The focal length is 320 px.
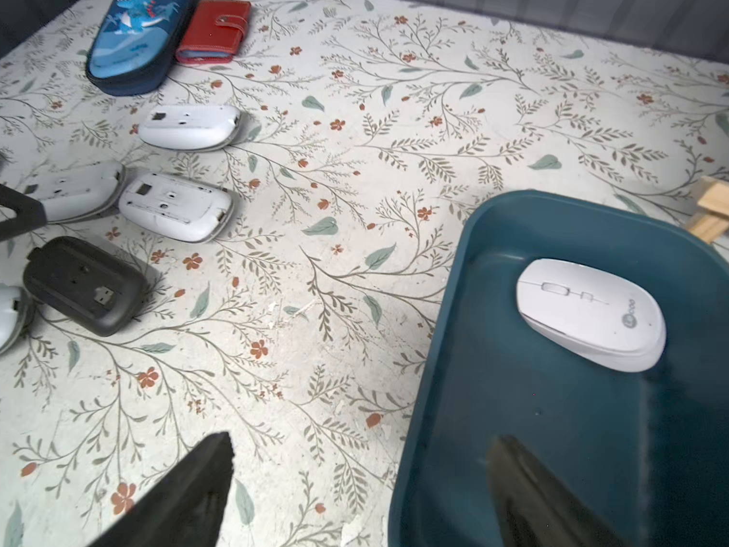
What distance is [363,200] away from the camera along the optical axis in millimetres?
314

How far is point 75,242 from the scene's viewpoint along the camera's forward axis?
0.938 feet

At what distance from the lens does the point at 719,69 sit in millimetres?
351

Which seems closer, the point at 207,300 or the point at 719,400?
the point at 719,400

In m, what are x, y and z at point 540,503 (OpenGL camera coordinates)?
(0.040, -0.049, -0.075)

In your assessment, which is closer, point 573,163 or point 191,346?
point 191,346

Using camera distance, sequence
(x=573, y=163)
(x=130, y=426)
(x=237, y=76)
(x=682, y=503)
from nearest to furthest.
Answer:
(x=682, y=503) → (x=130, y=426) → (x=573, y=163) → (x=237, y=76)

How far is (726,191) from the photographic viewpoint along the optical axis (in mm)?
190

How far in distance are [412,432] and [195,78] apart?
460 mm

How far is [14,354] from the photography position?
0.902ft

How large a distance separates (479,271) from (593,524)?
0.214m

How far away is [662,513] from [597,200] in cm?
22.3

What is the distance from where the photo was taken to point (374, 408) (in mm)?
237

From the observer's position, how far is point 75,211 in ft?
1.008

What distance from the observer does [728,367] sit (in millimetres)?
181

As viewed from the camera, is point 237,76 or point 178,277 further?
point 237,76

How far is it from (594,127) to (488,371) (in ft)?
0.889

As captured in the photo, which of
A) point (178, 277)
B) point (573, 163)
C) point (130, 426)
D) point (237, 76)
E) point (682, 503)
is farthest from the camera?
point (237, 76)

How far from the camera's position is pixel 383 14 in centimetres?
43.9

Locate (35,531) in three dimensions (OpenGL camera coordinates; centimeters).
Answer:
(-22.2, -16.2, -22.1)

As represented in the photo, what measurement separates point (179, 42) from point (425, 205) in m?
0.384

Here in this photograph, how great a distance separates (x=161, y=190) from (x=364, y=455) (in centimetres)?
28.1

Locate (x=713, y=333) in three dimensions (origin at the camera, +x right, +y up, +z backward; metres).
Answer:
(0.208, -0.033, -0.193)
